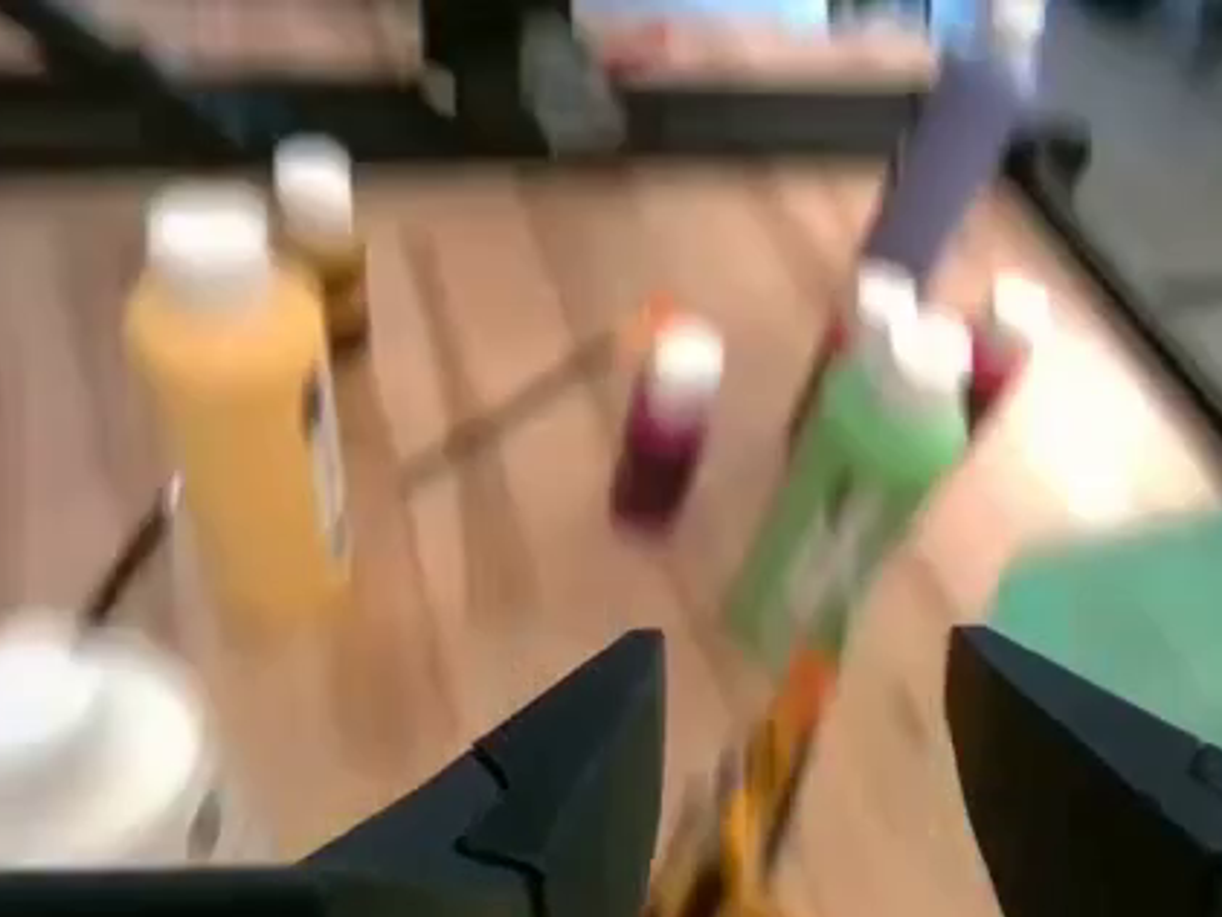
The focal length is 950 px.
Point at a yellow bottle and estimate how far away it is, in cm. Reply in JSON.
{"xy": [224, 317], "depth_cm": 24.6}
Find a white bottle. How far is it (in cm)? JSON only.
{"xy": [56, 724], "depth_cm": 15.9}
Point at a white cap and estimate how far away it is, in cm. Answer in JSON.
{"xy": [210, 251], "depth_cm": 23.5}
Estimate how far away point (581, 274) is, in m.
0.50
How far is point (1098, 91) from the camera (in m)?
2.81
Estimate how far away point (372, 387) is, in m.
0.42
